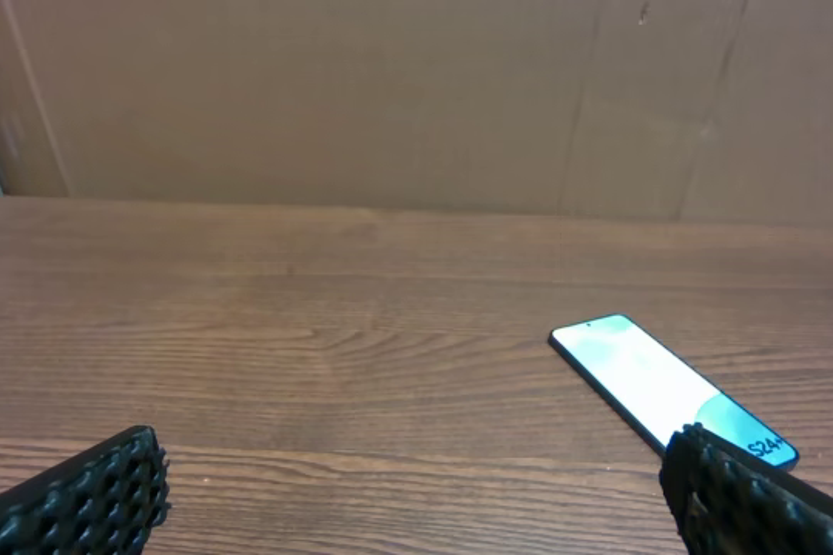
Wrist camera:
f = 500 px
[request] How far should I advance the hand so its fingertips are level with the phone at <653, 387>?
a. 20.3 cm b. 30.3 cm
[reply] a.
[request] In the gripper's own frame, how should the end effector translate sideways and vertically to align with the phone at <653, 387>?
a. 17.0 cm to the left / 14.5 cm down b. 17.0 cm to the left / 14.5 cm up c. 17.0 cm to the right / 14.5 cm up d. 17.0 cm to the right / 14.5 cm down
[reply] d.
